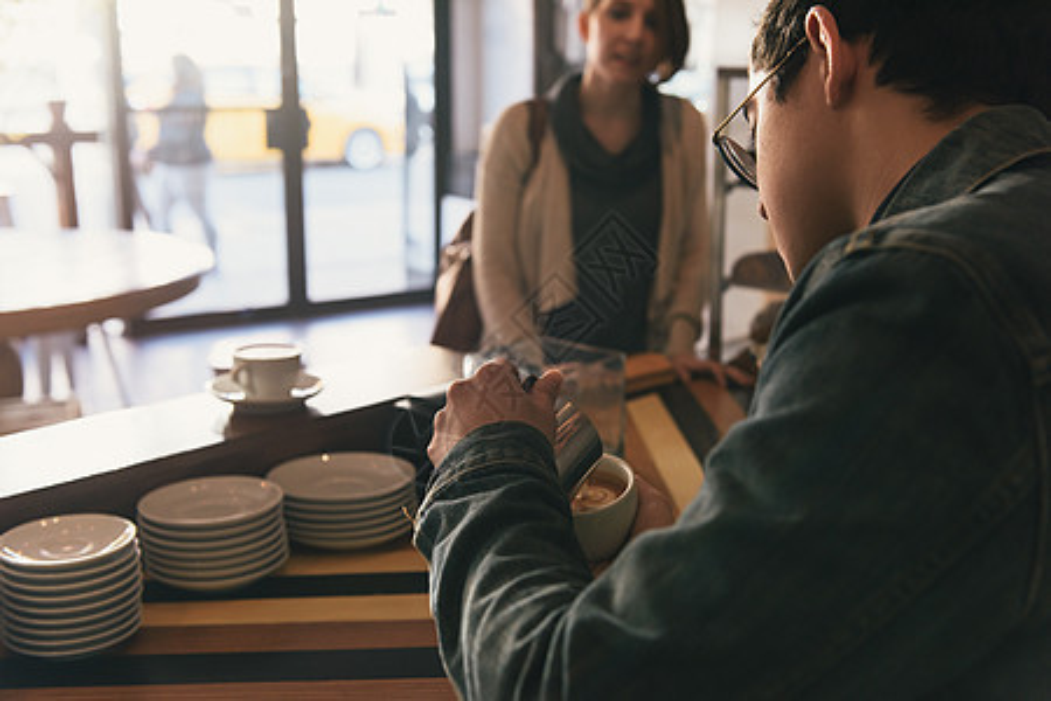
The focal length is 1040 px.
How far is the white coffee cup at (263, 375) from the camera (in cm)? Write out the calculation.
Edge pixels: (231, 370), (303, 370)
True size ≈ 10.3 cm
Size in the image = 303 - 231 = 72 px
Depth = focal length · true size / size in the image = 1040 · 10.3 / 72 = 148.8 cm
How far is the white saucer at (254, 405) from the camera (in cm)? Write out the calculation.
Edge pixels: (209, 390), (322, 390)
True size ≈ 16.1 cm
Size in the image = 322 - 209 = 113 px
Depth = focal length · true size / size in the image = 1040 · 16.1 / 113 = 148.2 cm
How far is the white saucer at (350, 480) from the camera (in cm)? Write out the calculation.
Edge pixels: (266, 476), (415, 477)
True size ≈ 20.2 cm
Size in the image = √((415 - 266)² + (477 - 476)²) = 149 px
Depth = focal length · true size / size in the image = 1040 · 20.2 / 149 = 141.0 cm
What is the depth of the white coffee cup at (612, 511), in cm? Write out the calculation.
Edge pixels: (630, 466), (585, 556)
True size ≈ 9.9 cm
Size in the image = √((630 - 585)² + (556 - 466)²) = 101 px
Depth = focal length · true size / size in the image = 1040 · 9.9 / 101 = 101.9 cm
